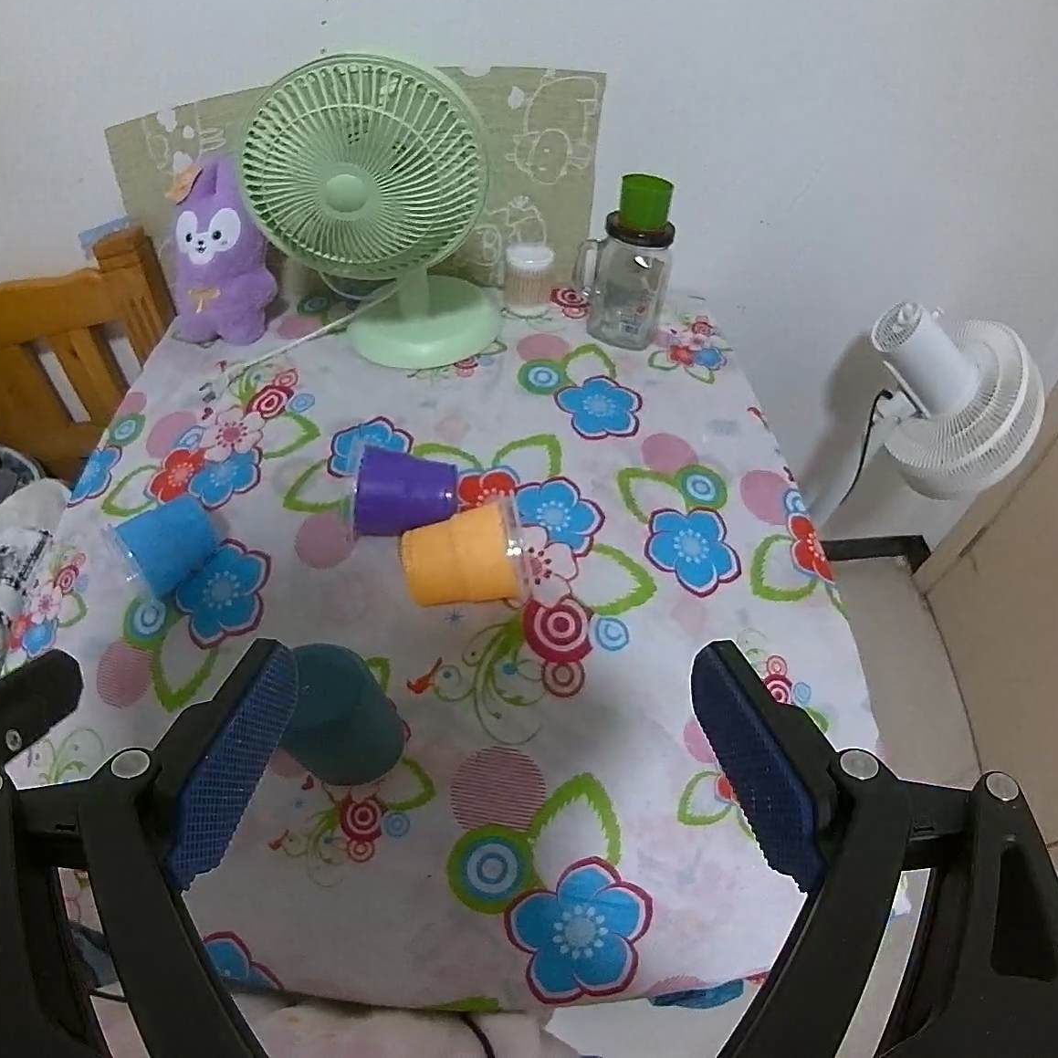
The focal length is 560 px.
Of the two, the orange cup near <469, 557> and the purple plush, which is closest to the camera?
Answer:
the orange cup
What width must the gripper clear to close on the orange cup near <469, 557>, in cm?
Answer:
about 8.0 cm
Figure out whether the green fan near <362, 165> or the white fan near <961, 421> is nearer the camera.
Answer:
the green fan
i need the depth for the blue cup near <165, 540>
Use cm.
Answer:
about 36.8 cm
